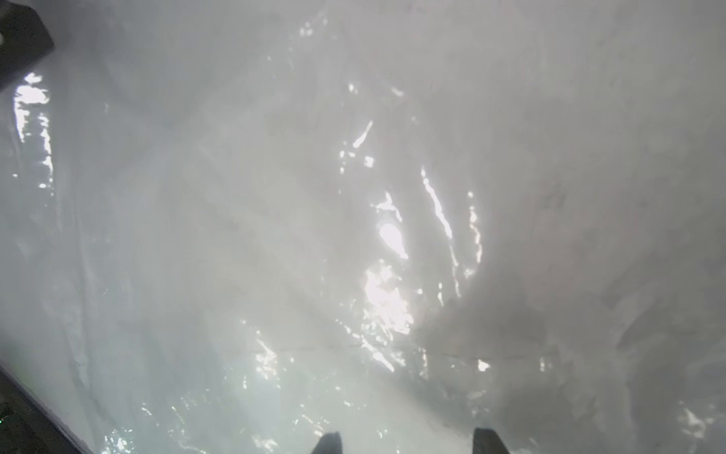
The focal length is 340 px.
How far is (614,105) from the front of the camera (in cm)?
7.2

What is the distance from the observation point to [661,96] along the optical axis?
0.224 ft

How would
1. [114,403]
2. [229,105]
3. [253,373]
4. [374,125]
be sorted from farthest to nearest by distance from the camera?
1. [114,403]
2. [253,373]
3. [229,105]
4. [374,125]

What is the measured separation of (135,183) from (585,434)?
7.03 inches

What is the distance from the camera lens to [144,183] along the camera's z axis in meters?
0.144

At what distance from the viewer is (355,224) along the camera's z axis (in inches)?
4.10

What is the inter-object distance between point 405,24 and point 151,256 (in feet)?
0.454

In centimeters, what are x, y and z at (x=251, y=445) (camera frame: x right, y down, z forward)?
(-5.1, 9.3, 15.2)

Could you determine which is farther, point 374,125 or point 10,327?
point 10,327

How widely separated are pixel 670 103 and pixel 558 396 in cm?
6.7

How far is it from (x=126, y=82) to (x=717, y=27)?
0.569 feet

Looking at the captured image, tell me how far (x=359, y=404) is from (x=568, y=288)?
7.7 centimetres

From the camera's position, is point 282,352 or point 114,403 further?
point 114,403

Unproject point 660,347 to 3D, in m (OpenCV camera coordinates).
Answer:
(0.067, 0.025, 0.076)

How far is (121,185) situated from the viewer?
15.2 cm

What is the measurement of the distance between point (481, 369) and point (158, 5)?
15.2 cm

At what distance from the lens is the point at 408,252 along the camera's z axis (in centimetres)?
9.8

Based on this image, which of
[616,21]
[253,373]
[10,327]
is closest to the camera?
[616,21]

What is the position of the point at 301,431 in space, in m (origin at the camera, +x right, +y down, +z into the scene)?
(-0.025, 0.077, 0.135)

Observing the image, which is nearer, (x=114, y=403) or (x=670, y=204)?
(x=670, y=204)

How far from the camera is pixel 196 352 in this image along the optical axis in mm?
155

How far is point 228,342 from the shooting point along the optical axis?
0.143 m

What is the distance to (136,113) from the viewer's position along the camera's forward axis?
136 millimetres
